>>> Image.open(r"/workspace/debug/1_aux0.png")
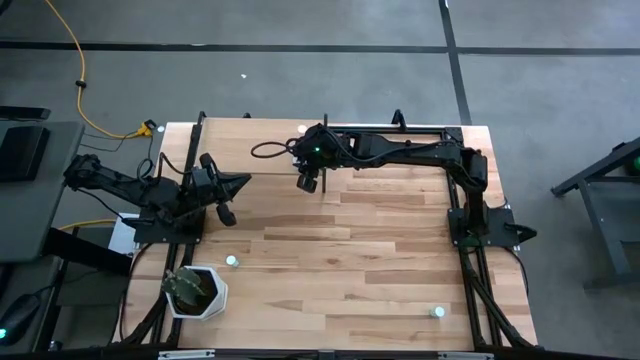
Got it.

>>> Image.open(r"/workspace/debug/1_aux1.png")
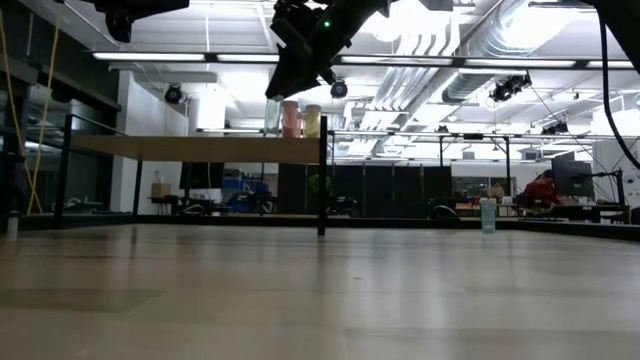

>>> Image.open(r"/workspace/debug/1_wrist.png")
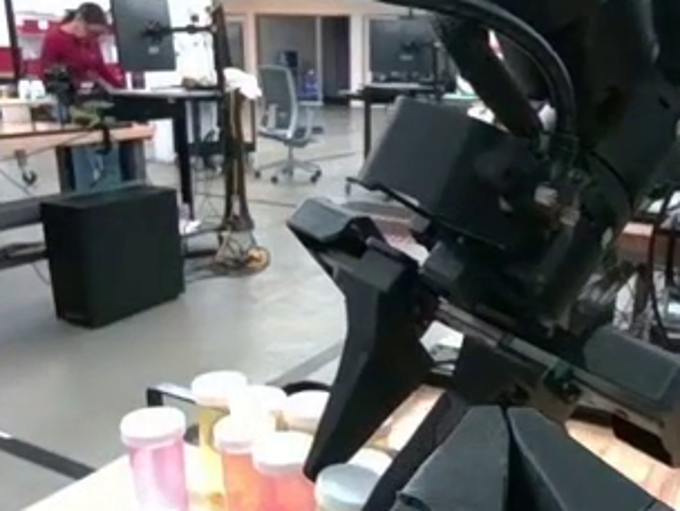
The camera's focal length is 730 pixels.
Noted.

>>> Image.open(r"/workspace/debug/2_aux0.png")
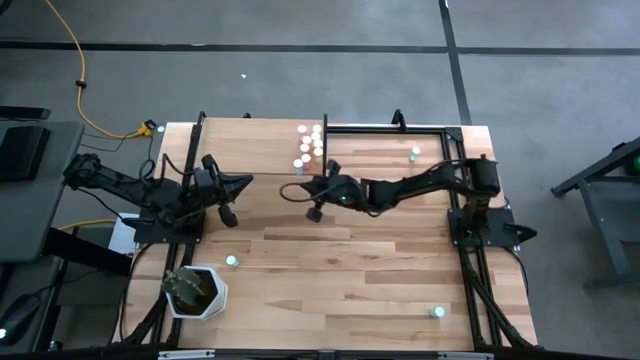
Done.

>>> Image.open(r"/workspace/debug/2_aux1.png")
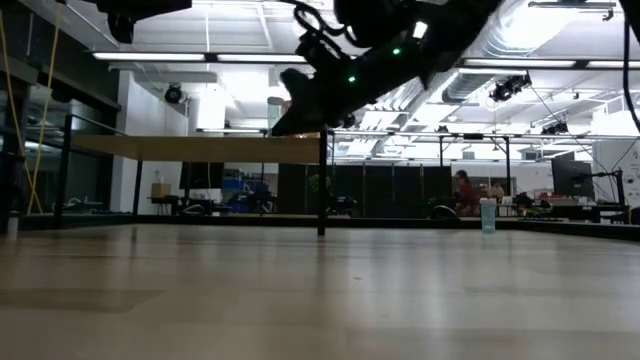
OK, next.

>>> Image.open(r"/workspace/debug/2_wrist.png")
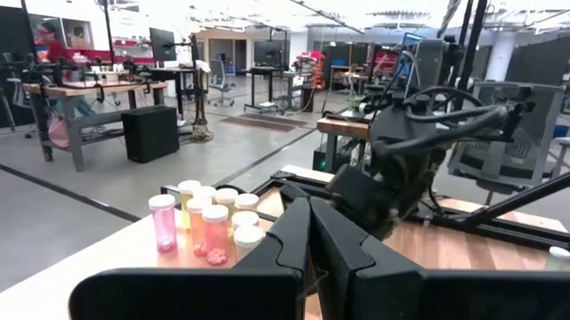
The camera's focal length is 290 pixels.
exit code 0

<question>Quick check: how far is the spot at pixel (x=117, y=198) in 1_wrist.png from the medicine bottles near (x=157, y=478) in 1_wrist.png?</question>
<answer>~3.26 meters</answer>
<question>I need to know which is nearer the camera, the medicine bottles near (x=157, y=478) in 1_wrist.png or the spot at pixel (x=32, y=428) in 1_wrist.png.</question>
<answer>the medicine bottles near (x=157, y=478) in 1_wrist.png</answer>
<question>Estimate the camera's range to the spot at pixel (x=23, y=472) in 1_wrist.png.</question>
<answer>~2.28 meters</answer>
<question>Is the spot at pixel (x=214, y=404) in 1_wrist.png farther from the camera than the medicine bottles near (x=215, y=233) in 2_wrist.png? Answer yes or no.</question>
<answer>yes</answer>
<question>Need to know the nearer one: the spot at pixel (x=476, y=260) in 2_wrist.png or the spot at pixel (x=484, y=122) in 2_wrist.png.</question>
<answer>the spot at pixel (x=484, y=122) in 2_wrist.png</answer>
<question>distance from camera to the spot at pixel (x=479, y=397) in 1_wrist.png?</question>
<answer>~0.27 meters</answer>
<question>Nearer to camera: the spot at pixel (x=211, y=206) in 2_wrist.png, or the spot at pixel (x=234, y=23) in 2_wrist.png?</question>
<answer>the spot at pixel (x=211, y=206) in 2_wrist.png</answer>
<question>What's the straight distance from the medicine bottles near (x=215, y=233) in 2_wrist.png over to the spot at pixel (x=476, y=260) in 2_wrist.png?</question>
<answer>~0.53 meters</answer>
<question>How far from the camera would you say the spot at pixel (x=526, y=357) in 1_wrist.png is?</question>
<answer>~0.26 meters</answer>
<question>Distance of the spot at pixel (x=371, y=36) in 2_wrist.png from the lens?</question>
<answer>~5.02 meters</answer>
